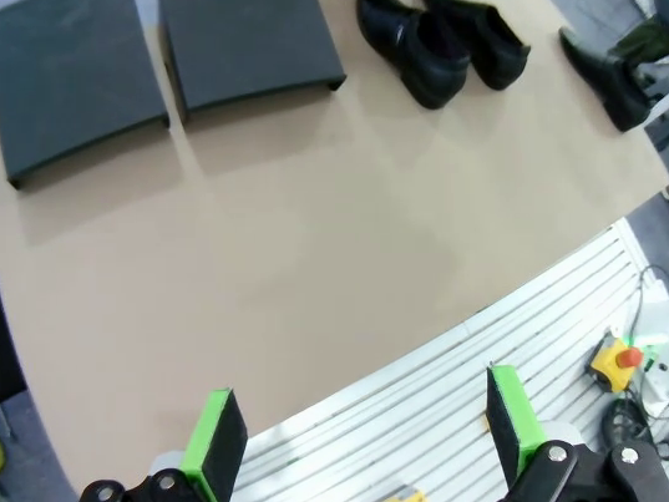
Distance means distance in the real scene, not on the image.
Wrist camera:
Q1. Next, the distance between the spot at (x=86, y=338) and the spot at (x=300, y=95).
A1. approximately 42.8 cm

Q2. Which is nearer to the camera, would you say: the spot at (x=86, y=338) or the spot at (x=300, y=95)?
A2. the spot at (x=86, y=338)

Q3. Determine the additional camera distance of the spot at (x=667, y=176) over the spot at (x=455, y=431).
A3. approximately 14.3 cm

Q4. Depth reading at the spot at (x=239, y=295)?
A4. approximately 51.4 cm

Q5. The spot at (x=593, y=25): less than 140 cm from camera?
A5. no

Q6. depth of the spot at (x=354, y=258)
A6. approximately 56.3 cm

